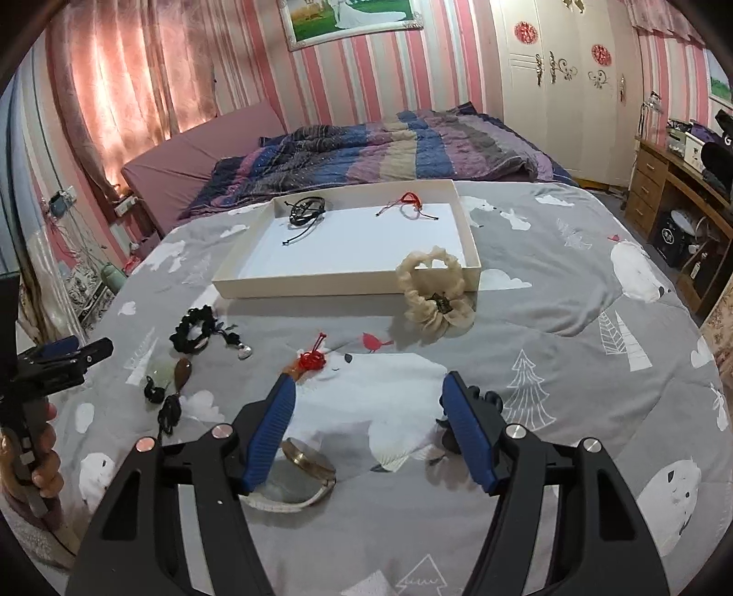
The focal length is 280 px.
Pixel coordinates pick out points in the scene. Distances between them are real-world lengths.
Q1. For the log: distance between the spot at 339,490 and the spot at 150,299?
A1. 0.45 meters

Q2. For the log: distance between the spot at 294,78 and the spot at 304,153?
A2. 1.52 meters

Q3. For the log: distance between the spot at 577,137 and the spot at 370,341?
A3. 2.76 meters

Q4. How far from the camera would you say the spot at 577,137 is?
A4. 1.65 meters

